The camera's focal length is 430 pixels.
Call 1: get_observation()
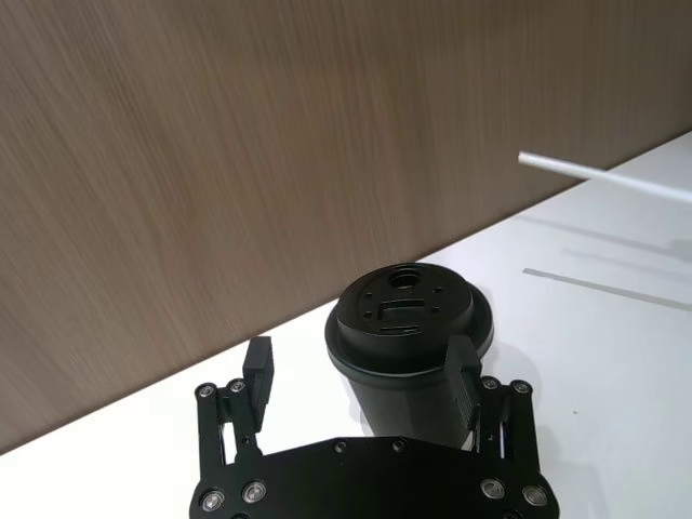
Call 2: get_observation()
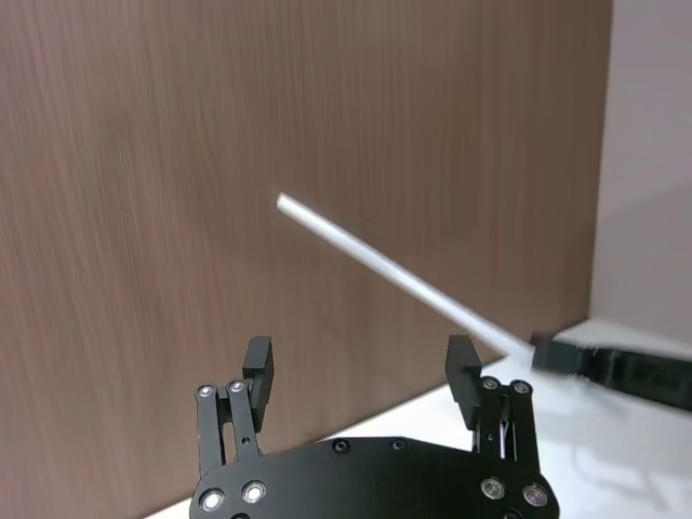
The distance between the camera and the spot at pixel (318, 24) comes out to 38.5 cm.
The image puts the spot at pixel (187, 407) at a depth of 39.2 cm.
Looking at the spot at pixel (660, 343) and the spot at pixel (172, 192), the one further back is the spot at pixel (660, 343).
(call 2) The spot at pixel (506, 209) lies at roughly 58.1 cm from the camera.
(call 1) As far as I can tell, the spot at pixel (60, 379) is 33.6 cm from the camera.
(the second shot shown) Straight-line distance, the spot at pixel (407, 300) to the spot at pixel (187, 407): 27.0 cm.
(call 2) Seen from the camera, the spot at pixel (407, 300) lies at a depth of 51.7 cm.
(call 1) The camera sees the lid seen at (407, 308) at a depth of 21.4 cm.
